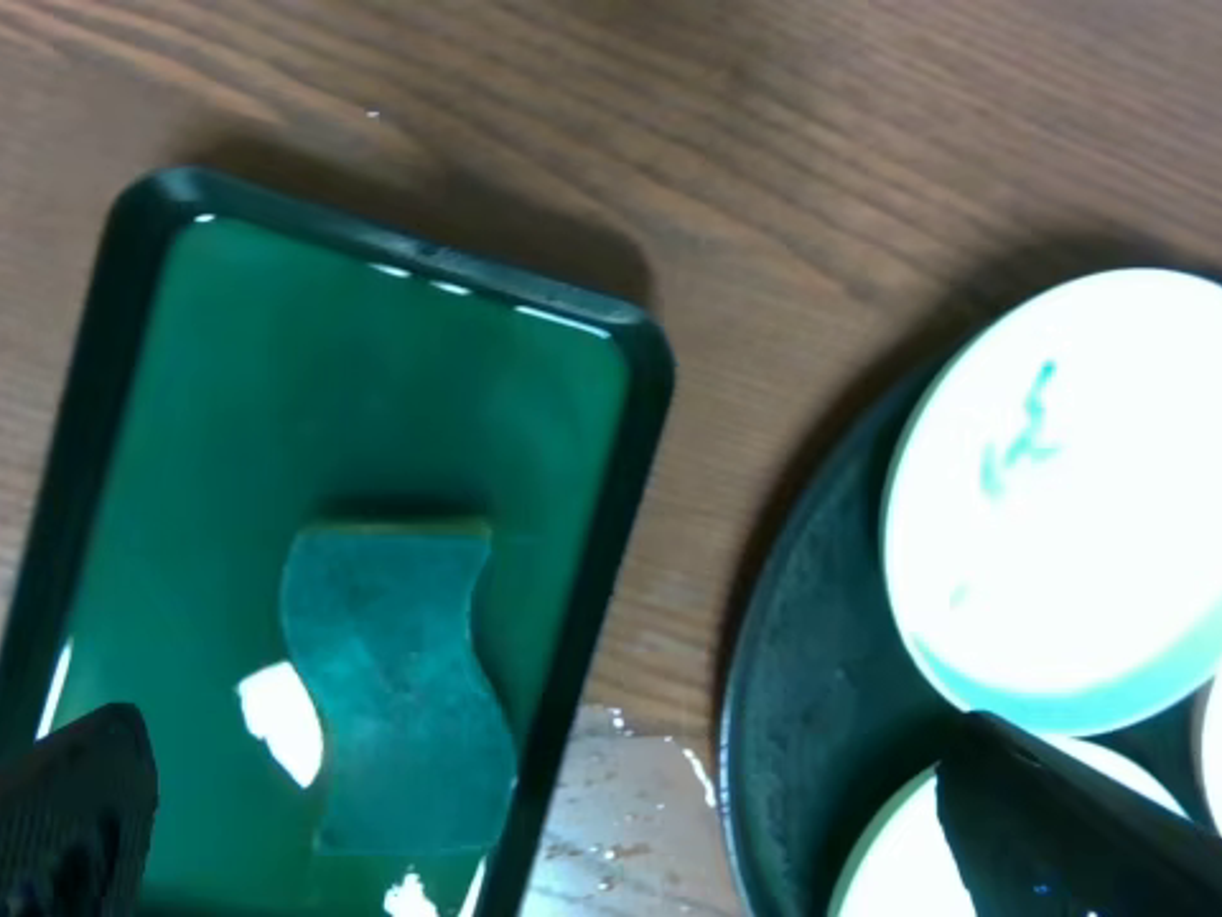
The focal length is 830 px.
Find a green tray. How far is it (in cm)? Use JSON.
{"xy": [329, 370], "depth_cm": 30.2}
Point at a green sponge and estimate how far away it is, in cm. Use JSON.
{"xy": [380, 576], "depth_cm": 28.3}
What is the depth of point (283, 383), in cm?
30.0
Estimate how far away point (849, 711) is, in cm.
33.9
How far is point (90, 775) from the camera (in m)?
0.082
